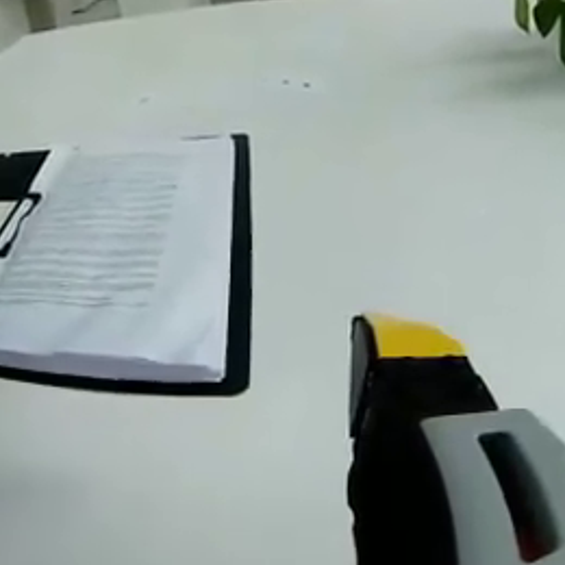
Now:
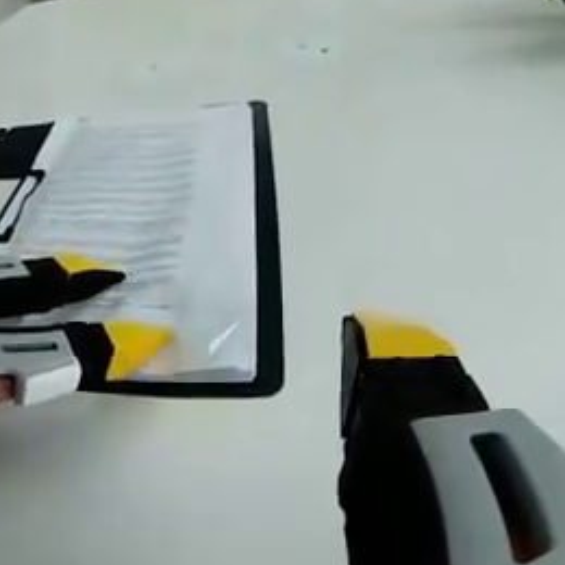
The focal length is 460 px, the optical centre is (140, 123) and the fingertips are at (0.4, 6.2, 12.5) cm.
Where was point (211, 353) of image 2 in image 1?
[185, 355]
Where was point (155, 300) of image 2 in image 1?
[137, 307]
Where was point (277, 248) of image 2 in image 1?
[249, 262]
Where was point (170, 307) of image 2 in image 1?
[150, 311]
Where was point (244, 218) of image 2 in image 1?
[220, 236]
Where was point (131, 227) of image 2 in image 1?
[119, 240]
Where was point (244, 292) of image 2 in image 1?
[217, 300]
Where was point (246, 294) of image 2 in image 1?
[219, 302]
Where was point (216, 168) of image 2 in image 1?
[197, 193]
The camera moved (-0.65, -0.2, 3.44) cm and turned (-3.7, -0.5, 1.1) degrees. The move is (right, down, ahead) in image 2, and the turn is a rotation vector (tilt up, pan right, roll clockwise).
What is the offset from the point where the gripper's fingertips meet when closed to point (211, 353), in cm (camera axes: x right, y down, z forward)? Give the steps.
Same point in image 1: (185, 355)
Lens distortion: large, but it mostly cancels out here
With the camera's turn undone = (185, 355) rotated by (3.7, 0.5, -1.1) degrees = (192, 318)
Shift in y = 318 − 353 = -35 px
Pixels from centre = 318 − 123 = 195 px
Depth = (focal length × move down − pixels from centre × move ahead) / shift = (460 × (-0.2) − 195 × 3.44) / (-35) = (-92 − 670.8) / (-35) = -762.8 / (-35) = 21.8 cm
Right of the camera ≈ 3.7 cm
Down from the camera ≈ 12.1 cm
Offset = (right, down, depth) − fingertips = (3.7, 12.1, 21.8) − (0.4, 6.2, 12.5) = (3.3, 5.9, 9.3) cm
Is that point where the fingertips would close? no
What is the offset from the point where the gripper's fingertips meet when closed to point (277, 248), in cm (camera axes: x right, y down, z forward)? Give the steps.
Same point in image 1: (249, 262)
Lens distortion: small
With the camera's turn undone = (249, 262) rotated by (3.7, 0.5, -1.1) degrees = (254, 228)
Shift in x = 254 − 277 = -23 px
Pixels from centre = 254 − 140 = 114 px
Depth = (focal length × move right − pixels from centre × move ahead) / shift = (460 × (-0.65) − 114 × 3.44) / (-23) = (-299 − 392.16) / (-23) = -691.16 / (-23) = 30.1 cm
Right of the camera ≈ 9.5 cm
Down from the camera ≈ 8.7 cm
Offset = (right, down, depth) − fingertips = (9.5, 8.7, 30.1) − (0.4, 6.2, 12.5) = (9.1, 2.5, 17.6) cm
Is that point where the fingertips would close? no
